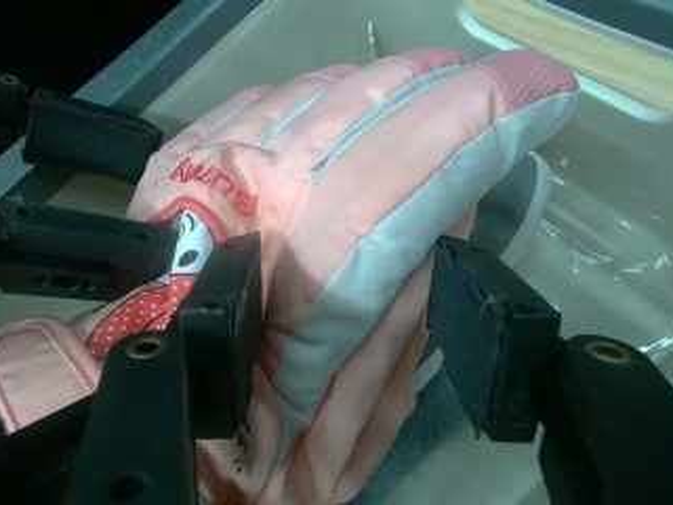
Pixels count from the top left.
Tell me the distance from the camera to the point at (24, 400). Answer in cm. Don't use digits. Nine centimetres.
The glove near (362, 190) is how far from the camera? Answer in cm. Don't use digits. Nine centimetres.
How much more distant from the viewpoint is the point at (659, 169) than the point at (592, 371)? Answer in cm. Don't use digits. Nine centimetres.
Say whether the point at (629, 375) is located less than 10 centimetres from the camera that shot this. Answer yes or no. Yes.
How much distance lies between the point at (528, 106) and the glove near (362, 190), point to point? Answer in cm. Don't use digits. Four centimetres.
